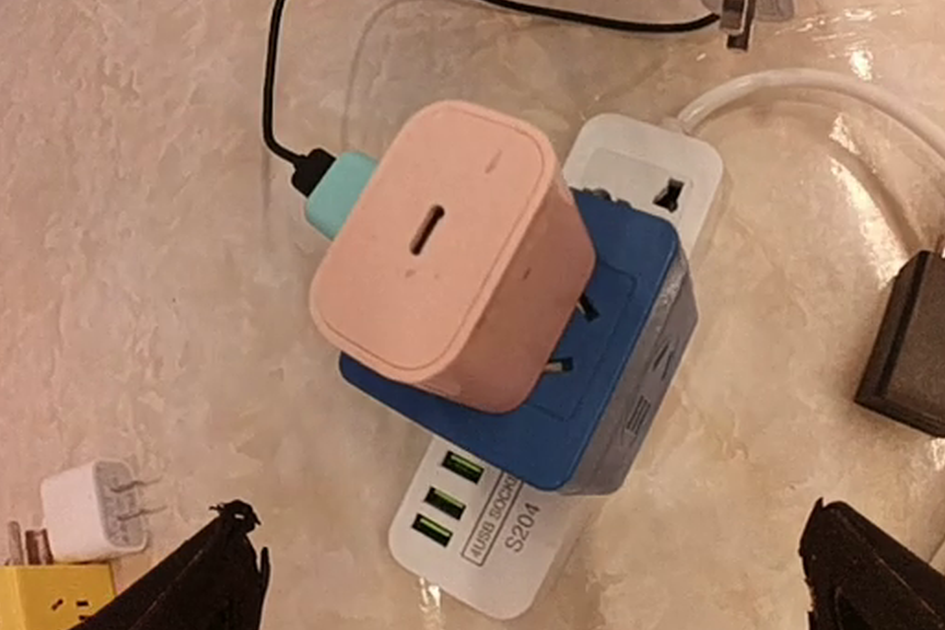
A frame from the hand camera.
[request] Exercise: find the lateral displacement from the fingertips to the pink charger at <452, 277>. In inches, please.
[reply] left by 0.4
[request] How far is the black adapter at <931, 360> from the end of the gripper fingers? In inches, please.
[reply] 5.4
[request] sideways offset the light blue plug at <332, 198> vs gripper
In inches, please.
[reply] left by 2.1
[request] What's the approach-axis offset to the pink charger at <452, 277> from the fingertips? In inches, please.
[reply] 0.6
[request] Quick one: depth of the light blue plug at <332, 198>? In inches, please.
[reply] 6.9
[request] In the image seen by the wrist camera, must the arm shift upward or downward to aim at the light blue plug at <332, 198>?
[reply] up
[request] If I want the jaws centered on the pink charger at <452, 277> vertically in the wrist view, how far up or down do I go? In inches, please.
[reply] up by 1.6
